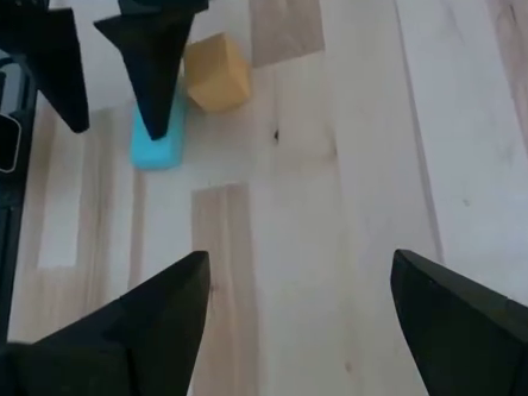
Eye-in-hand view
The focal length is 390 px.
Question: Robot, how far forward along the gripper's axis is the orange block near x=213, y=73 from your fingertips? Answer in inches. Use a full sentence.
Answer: The forward distance from the fingertips along the gripper's axis to the orange block near x=213, y=73 is 5.2 inches.

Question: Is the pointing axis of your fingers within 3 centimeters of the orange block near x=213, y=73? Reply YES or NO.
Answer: NO

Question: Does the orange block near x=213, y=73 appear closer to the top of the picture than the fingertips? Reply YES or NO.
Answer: YES.

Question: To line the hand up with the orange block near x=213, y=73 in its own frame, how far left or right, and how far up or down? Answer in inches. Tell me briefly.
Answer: You'd move 1.6 inches left and 1.9 inches up.

